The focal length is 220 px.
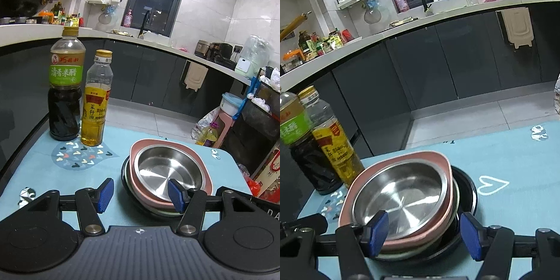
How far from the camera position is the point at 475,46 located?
57.47 inches

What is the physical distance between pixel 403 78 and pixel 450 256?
1.562 m

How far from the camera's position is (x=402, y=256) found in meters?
0.203

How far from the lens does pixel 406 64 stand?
5.299ft

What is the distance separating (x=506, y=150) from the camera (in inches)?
14.98

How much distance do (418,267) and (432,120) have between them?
1.548 metres

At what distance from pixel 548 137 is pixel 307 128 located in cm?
45.9

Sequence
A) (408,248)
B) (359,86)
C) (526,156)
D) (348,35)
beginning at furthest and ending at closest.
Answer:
(348,35)
(359,86)
(526,156)
(408,248)

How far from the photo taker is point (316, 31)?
151.4cm

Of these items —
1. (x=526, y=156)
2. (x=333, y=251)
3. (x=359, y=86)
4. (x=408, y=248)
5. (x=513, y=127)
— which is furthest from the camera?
(x=513, y=127)

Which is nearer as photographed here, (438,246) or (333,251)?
(333,251)

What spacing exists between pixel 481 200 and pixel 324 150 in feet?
0.955

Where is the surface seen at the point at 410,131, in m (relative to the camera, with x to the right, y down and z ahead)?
(-0.072, -0.068, 1.726)

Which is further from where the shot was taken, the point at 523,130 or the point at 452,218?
the point at 523,130

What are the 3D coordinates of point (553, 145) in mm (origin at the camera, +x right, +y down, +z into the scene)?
(235, 5, 345)

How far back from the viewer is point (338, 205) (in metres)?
0.408

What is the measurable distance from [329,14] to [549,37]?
1.724 m

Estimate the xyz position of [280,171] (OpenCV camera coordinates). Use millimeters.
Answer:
(-389, 78, 531)

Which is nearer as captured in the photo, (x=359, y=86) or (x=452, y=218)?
(x=452, y=218)

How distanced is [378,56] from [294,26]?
762 mm

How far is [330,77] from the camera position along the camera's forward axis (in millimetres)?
837

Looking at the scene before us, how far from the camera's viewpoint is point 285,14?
4.080ft

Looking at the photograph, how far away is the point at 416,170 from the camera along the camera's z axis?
292mm
